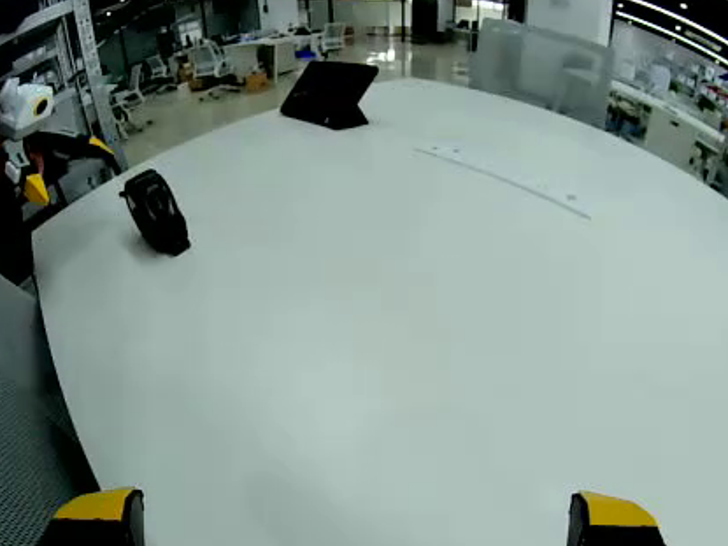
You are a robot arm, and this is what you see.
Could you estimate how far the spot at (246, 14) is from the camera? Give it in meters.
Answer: Estimated at 4.805m.
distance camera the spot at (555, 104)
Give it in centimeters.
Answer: 98.5cm, roughly.
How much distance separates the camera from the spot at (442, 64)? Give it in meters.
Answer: Estimated at 4.003m.
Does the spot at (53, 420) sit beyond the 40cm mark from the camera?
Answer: No.
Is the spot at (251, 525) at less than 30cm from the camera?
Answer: Yes.
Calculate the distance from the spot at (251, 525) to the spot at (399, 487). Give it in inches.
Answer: roughly 3.6in
